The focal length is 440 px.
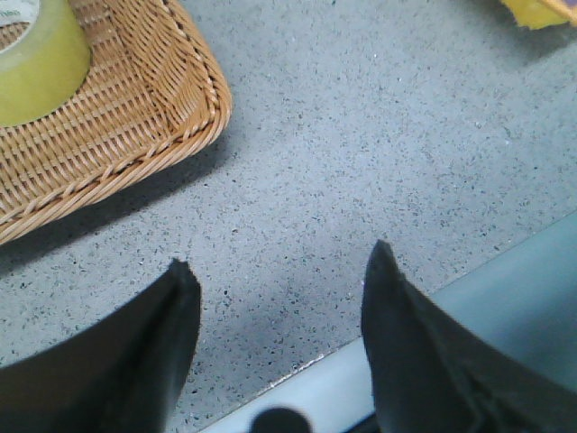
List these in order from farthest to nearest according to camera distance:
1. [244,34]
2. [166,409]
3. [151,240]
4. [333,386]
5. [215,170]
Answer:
[244,34], [215,170], [151,240], [333,386], [166,409]

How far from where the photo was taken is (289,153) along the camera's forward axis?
32.7 cm

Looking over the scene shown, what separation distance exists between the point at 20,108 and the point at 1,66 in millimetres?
36

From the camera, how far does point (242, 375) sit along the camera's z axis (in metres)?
0.267

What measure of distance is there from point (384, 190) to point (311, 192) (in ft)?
0.172

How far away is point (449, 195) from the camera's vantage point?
31.7cm

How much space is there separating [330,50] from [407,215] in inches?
6.00

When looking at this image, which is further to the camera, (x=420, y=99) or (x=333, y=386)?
(x=420, y=99)

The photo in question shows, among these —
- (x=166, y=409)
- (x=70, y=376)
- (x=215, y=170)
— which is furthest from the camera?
(x=215, y=170)

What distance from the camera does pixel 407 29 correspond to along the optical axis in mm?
375

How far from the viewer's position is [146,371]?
8.2cm

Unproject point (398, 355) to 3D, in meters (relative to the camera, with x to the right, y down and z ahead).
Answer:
(0.023, 0.034, 0.095)

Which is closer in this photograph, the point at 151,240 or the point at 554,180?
the point at 151,240

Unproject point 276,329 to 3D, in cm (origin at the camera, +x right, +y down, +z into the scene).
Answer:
(-0.8, 8.4, 27.8)

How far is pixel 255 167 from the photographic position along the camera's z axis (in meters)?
0.322

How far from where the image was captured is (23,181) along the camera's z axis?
300 millimetres

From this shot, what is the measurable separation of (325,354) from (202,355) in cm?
7.6

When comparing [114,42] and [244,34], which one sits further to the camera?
[244,34]

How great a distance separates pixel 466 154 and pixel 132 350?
0.304 metres

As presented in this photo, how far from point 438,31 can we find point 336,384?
29.1 centimetres

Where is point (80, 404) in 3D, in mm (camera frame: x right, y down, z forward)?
(-29, 29, 61)

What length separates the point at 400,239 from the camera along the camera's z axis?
0.994 feet

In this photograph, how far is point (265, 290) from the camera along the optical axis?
0.942 ft
